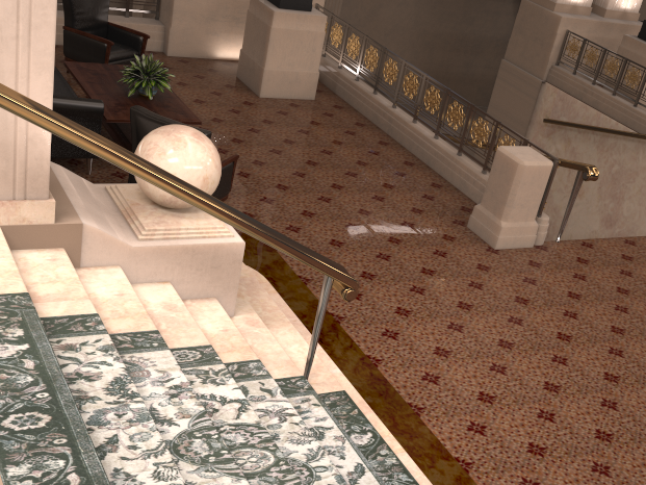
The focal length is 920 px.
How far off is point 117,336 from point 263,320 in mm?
1603

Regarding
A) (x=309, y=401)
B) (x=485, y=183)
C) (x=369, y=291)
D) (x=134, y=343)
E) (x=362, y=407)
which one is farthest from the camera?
(x=485, y=183)

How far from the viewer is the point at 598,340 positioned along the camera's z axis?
687 cm

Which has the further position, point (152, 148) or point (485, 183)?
point (485, 183)

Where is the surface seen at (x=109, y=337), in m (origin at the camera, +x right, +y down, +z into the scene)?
(-0.97, 0.44, 4.21)

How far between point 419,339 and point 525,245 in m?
2.24

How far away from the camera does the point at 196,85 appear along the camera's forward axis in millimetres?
10477

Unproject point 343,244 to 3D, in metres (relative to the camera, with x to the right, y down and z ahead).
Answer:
(0.17, 0.02, 7.54)

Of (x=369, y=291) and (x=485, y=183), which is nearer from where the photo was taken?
(x=369, y=291)

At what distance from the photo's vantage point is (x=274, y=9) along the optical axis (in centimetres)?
1025

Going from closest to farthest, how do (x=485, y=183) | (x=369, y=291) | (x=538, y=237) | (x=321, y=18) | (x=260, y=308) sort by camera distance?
(x=260, y=308), (x=369, y=291), (x=538, y=237), (x=485, y=183), (x=321, y=18)

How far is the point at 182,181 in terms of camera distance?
441 cm

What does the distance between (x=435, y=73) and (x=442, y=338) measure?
16.6m

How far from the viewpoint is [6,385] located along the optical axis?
3531 millimetres

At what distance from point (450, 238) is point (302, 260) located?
137 inches

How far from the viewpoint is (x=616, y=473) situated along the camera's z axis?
212 inches

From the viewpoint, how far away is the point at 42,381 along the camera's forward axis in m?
3.59

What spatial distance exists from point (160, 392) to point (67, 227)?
1197mm

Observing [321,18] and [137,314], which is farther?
[321,18]

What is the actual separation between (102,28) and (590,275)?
5758mm

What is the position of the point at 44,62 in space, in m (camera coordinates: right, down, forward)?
(-1.30, -0.83, 4.43)

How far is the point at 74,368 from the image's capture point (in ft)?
12.9

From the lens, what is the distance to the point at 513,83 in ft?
48.0
